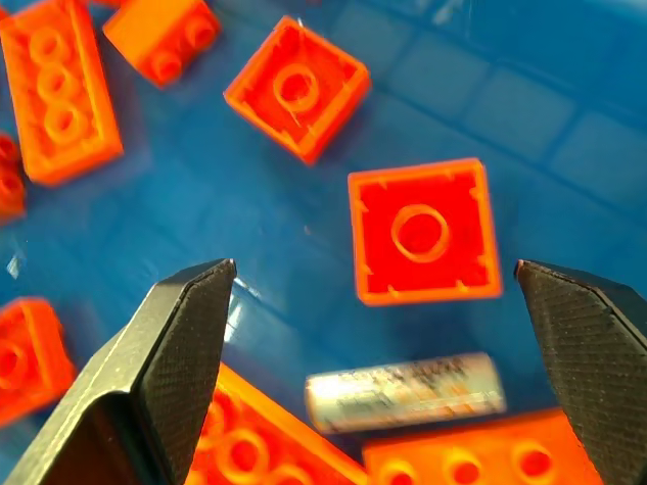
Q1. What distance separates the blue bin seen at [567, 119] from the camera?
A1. 11.4 cm

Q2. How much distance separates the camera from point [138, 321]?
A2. 7.0 cm

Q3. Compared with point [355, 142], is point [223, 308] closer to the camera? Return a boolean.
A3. true

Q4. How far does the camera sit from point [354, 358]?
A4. 11.6 cm

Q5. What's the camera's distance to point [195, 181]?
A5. 13.4 cm

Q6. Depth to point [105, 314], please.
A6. 13.3 cm

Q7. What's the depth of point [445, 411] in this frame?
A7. 9.9 cm

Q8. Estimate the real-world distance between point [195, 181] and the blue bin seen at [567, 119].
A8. 11.4 cm

